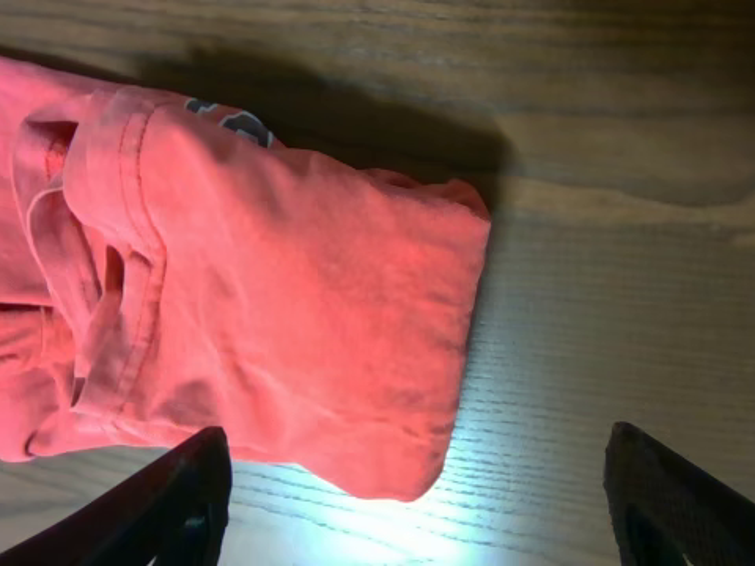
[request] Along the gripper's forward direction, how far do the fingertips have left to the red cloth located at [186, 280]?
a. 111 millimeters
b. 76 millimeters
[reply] a
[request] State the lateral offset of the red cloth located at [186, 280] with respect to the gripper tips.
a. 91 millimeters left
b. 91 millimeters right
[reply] a
